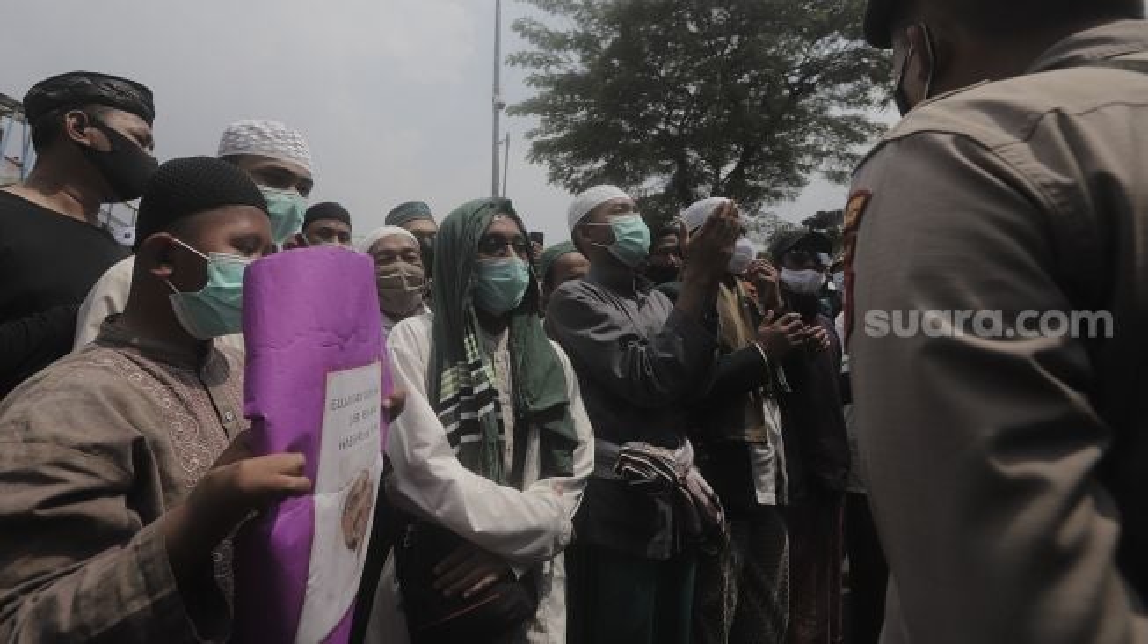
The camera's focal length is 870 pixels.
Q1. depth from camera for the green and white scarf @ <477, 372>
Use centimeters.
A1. Approx. 187 centimeters

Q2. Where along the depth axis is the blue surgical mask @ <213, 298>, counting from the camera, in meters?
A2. Approx. 1.20 meters

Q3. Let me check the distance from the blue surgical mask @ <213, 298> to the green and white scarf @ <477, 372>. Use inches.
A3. Approx. 29 inches

